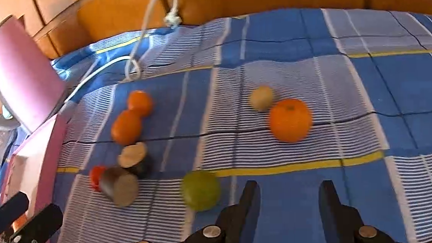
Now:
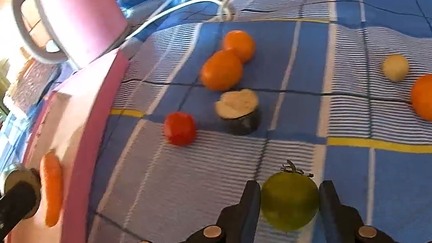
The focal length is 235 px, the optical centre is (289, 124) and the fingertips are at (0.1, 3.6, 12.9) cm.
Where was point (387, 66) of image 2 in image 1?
[254, 99]
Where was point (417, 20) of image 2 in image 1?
[298, 44]
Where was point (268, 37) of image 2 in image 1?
[164, 91]
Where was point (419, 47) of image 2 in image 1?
[294, 71]
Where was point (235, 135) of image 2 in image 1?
[138, 179]
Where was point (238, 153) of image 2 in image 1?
[139, 193]
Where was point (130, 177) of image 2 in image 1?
[74, 220]
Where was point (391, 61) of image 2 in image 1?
[258, 94]
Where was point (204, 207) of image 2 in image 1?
[120, 236]
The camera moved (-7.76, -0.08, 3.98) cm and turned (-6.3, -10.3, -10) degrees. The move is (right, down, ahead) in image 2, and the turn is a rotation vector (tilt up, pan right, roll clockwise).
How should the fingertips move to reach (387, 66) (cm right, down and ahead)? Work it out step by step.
In image 1: (254, 99)
Lens distortion: too large to triangulate
Estimated depth ≈ 19.7 cm
Right of the camera ≈ 9.0 cm
Down from the camera ≈ -5.3 cm
From the fingertips = (right, down, depth) - fingertips = (9.0, -5.3, 19.7) - (0.1, 3.6, 12.9) = (8.9, -8.9, 6.8) cm
Between the fingers? no
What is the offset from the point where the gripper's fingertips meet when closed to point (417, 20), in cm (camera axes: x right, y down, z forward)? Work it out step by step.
In image 1: (298, 44)
Lens distortion: too large to triangulate
Estimated depth ≈ 25.2 cm
Right of the camera ≈ 16.8 cm
Down from the camera ≈ -13.6 cm
From the fingertips = (right, down, depth) - fingertips = (16.8, -13.6, 25.2) - (0.1, 3.6, 12.9) = (16.7, -17.2, 12.3) cm
Between the fingers? no
